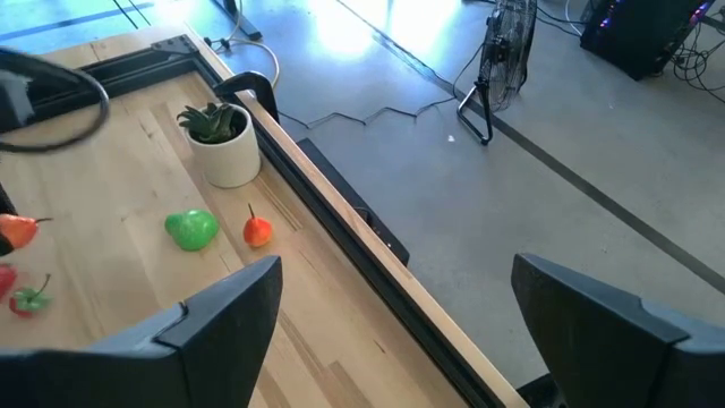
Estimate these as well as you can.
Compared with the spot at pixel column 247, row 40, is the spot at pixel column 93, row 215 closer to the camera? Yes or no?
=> yes
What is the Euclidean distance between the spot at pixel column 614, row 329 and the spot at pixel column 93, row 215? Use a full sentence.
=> The 3D distance between the spot at pixel column 614, row 329 and the spot at pixel column 93, row 215 comes to 51.5 centimetres.
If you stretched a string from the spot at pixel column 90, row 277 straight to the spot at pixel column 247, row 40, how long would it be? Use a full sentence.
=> The spot at pixel column 90, row 277 and the spot at pixel column 247, row 40 are 220.3 centimetres apart.
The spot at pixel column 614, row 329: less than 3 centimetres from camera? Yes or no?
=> no
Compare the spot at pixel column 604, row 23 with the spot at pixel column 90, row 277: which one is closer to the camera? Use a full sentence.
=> Checking the spot at pixel column 604, row 23 against the spot at pixel column 90, row 277, the one with less depth is the spot at pixel column 90, row 277.
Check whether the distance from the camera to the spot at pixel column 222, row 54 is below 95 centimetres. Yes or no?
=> no
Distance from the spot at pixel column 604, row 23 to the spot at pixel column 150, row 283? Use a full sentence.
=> Between the spot at pixel column 150, row 283 and the spot at pixel column 604, row 23, the distance is 281.2 centimetres.
